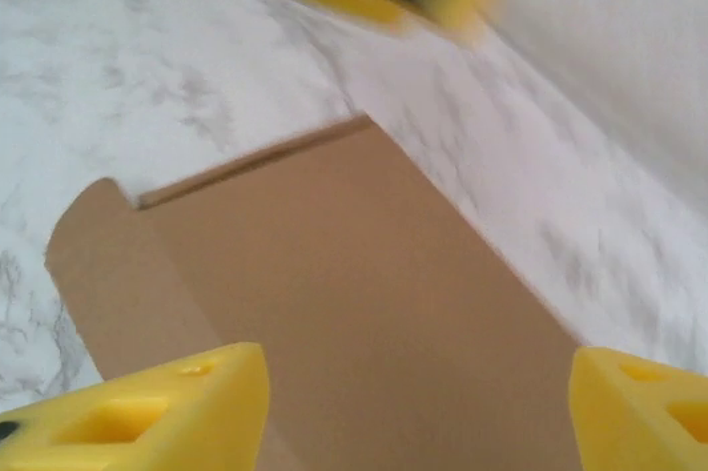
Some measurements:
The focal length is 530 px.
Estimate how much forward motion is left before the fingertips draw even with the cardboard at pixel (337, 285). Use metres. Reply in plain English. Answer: To be level with the cardboard at pixel (337, 285), the gripper must still advance 0.160 m.
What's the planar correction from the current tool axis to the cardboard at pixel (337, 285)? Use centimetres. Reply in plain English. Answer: In the end effector's frame, pointing the fingers straight at the cardboard at pixel (337, 285) calls for a shift of 4.5 cm to the left and 10.3 cm down.
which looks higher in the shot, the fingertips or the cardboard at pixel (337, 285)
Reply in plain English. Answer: The cardboard at pixel (337, 285) is higher in the shot.
